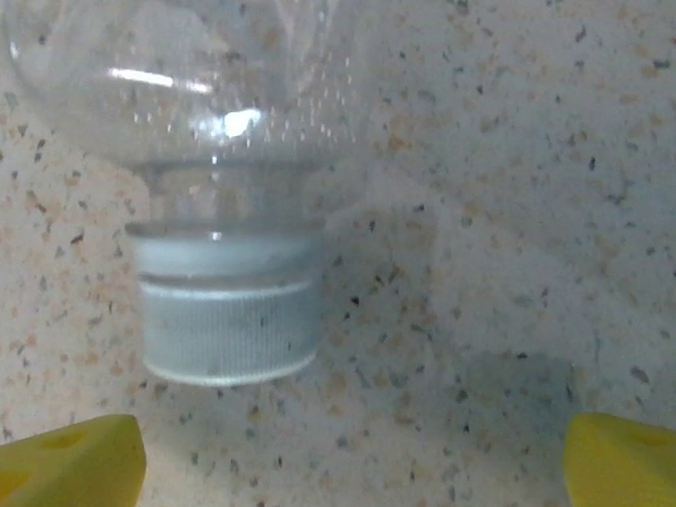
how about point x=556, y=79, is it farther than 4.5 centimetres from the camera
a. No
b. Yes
b
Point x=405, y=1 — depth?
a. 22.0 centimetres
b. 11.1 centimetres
b
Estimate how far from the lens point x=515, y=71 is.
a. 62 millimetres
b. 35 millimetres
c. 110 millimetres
c
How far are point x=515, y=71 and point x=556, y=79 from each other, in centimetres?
0.9 centimetres.
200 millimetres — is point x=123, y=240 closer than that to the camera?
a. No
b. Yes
b
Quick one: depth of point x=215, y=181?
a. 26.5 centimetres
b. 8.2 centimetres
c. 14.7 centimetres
b
